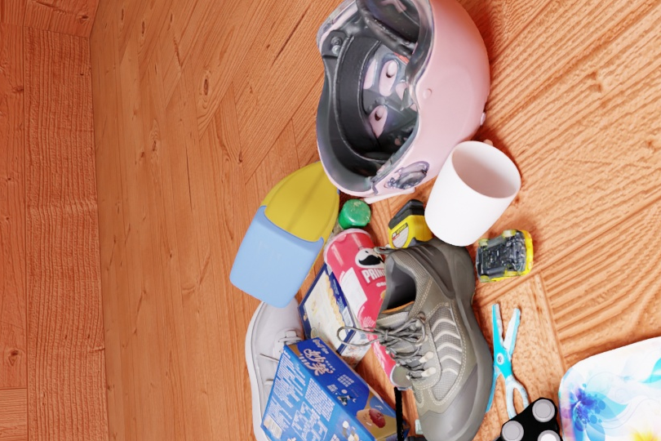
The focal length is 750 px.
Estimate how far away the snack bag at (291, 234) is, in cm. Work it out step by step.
Edges: (321, 164), (247, 293)
Actual size across the line of sight: about 21.7 cm
Size in the image = sqrt((321 - 247)^2 + (293 - 164)^2) = 149 px
Depth = focal length * actual size / size in the image = 750 * 21.7 / 149 = 109.2 cm
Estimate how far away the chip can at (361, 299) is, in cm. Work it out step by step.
Edges: (334, 235), (409, 388)
Actual size across the line of sight: about 21.9 cm
Size in the image = sqrt((409 - 334)^2 + (388 - 235)^2) = 170 px
Depth = focal length * actual size / size in the image = 750 * 21.9 / 170 = 96.6 cm
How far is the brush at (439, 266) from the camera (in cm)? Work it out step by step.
Edges: (385, 271), (474, 271)
Actual size across the line of sight: about 11.1 cm
Size in the image = 474 - 385 = 89 px
Depth = focal length * actual size / size in the image = 750 * 11.1 / 89 = 93.5 cm
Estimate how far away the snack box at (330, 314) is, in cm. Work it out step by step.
Edges: (311, 283), (357, 364)
Actual size across the line of sight: about 13.7 cm
Size in the image = sqrt((357 - 311)^2 + (364 - 283)^2) = 93 px
Depth = focal length * actual size / size in the image = 750 * 13.7 / 93 = 110.5 cm
